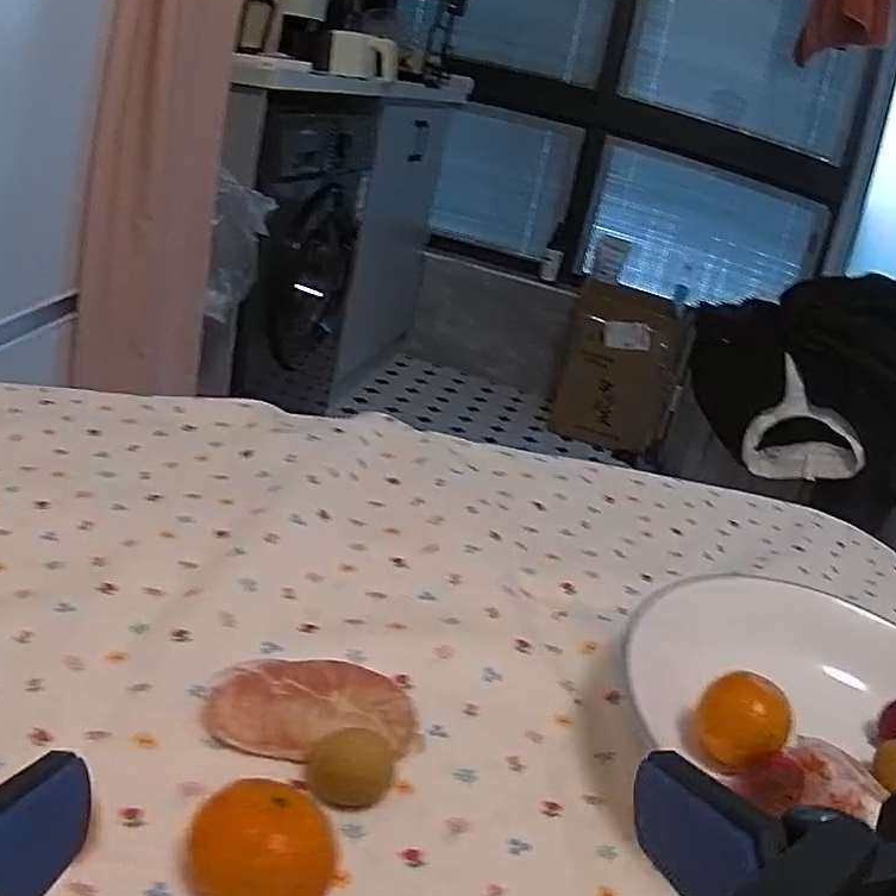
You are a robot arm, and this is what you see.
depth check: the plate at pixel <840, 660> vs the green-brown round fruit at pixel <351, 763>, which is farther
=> It's the plate.
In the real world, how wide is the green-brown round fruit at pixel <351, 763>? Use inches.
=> roughly 1.1 inches
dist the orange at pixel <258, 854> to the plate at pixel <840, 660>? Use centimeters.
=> Estimated: 29.5 centimeters.
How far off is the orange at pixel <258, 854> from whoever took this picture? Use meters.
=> Around 0.227 meters.
